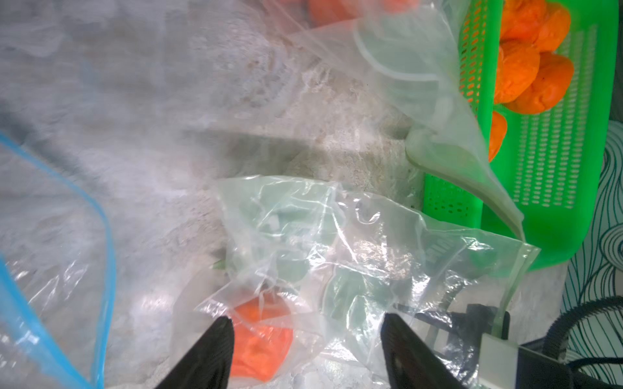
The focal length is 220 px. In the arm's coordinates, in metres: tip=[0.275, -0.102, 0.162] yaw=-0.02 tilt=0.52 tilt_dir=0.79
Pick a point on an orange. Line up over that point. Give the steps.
Orange: at (262, 340)
Spot straight below the gripper: (255, 234)
Gap right in the image: about -0.003 m
Gap up in the image: about -0.083 m
Image right, in the arm's axes = (cos(yaw), sin(yaw)) = (cos(-0.02), sin(-0.02)) = (1.000, -0.020)
Image up, in the arm's axes = (-sin(yaw), cos(yaw)) = (0.020, 1.000)
Move = gap right * image right + gap up * image up = -0.003 * (1.000, -0.020) + (-0.083) * (0.020, 1.000) = (-0.005, -0.083) m
Target = tip + move = (0.275, -0.102) + (-0.005, -0.083) = (0.270, -0.185) m
Length of the move = sqrt((-0.005)^2 + (-0.083)^2) = 0.083 m
Lined up before the move (within 0.02 m)? 0.083 >= 0.02, so no
